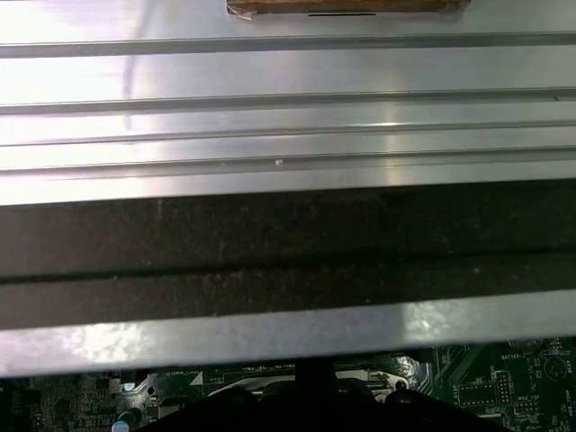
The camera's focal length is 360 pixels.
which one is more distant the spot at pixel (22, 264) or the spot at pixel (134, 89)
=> The spot at pixel (134, 89), I'd say.
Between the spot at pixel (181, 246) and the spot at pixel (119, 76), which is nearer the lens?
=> That would be the spot at pixel (181, 246).
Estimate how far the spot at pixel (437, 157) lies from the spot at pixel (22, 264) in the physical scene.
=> It's about 23.3 cm.
